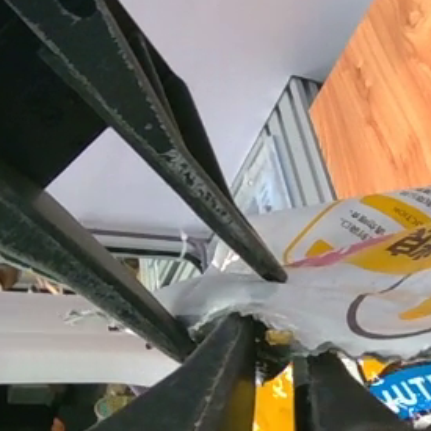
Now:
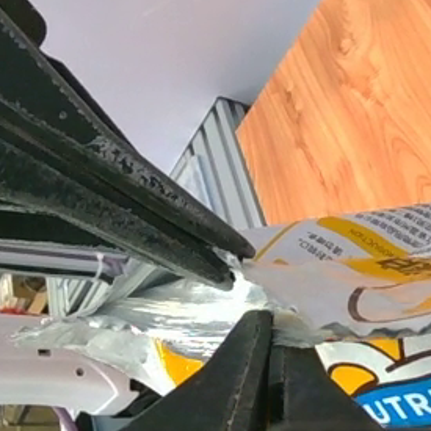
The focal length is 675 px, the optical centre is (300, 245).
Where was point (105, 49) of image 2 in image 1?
[178, 34]
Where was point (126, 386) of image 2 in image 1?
hidden
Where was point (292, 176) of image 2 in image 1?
[362, 154]
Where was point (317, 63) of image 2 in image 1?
[386, 38]
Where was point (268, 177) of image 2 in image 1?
[340, 156]
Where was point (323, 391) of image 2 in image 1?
on the gripper
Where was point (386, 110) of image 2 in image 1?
out of view
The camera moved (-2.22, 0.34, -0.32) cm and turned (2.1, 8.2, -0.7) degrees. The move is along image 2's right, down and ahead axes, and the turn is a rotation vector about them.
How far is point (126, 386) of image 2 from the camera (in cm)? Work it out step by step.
Same point in image 1: hidden, so can't triangulate
Depth by eye ≈ 47.8 cm
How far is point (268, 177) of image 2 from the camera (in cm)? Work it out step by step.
Same point in image 1: (340, 156)
Lens distortion: small
With the camera's turn undone = (340, 156) rotated by (-2.1, -8.2, 0.7) degrees = (244, 181)
Parallax in x = 244 - 268 = -24 px
Pixels from centre = 244 - 300 = -56 px
Depth = (focal length × move right - pixels from centre × move ahead) / parallax = (675 × (-2.22) - (-56) × (-0.32)) / (-24) = (-1498.5 - 17.92) / (-24) = -1516.42 / (-24) = 63.2 cm
